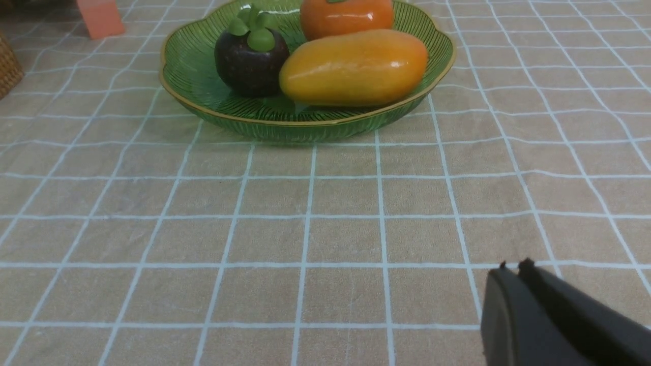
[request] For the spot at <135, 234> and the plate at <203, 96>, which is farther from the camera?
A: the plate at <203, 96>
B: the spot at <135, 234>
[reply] A
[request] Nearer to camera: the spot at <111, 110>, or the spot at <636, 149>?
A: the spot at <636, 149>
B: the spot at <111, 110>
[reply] A
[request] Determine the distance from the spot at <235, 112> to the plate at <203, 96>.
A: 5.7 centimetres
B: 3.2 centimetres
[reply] B
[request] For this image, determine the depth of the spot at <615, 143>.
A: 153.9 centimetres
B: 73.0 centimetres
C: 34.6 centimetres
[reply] C
